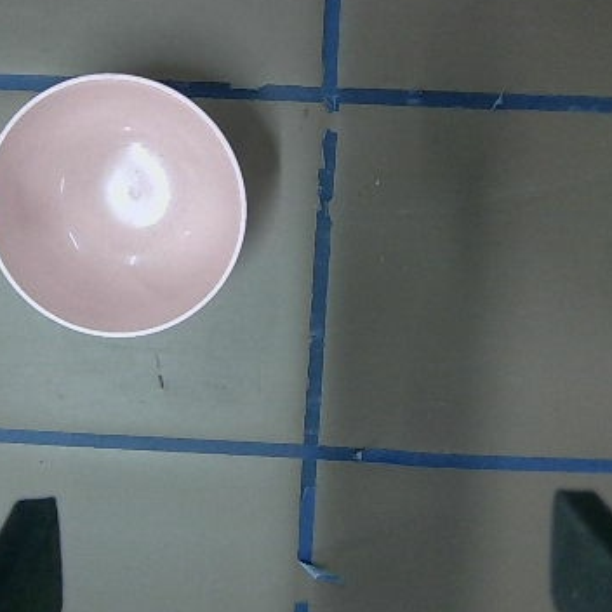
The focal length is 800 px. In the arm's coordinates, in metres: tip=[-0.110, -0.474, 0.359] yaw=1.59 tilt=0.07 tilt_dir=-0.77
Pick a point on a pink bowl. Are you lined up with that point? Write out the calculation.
Pink bowl: pixel (115, 202)
Going straight down, the gripper lands at: (283, 229)
Gap right in the picture: about -0.108 m
Gap up in the picture: about 0.019 m
Picture right, in the arm's axes = (cos(yaw), sin(yaw)) = (cos(1.59), sin(1.59)) = (-0.019, 1.000)
Picture up, in the arm's axes = (-sin(yaw), cos(yaw)) = (-1.000, -0.019)
Move = gap right * picture right + gap up * picture up = -0.108 * (-0.019, 1.000) + 0.019 * (-1.000, -0.019) = (-0.017, -0.108) m
New position = tip + move = (-0.110, -0.474) + (-0.017, -0.108) = (-0.127, -0.582) m
Length of the move = sqrt((-0.017)^2 + (-0.108)^2) = 0.109 m
Lined up (within 0.02 m)? 0.109 >= 0.02, so no
